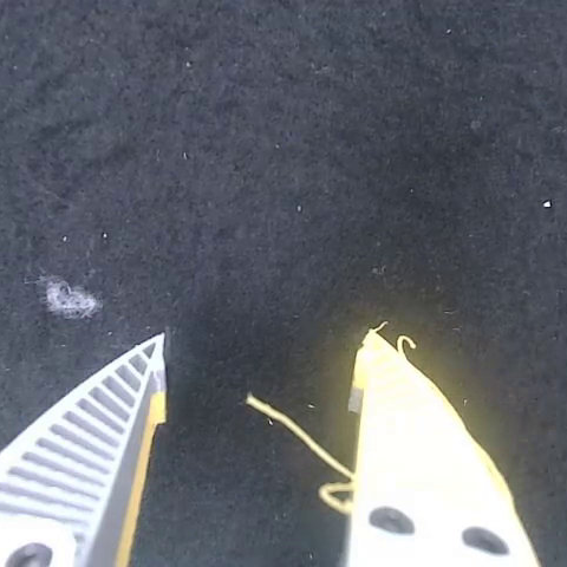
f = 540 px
**Question:** I'm curious how long the small pale fleck is. Reply in plain English.
**Answer:** close to 0.016 m

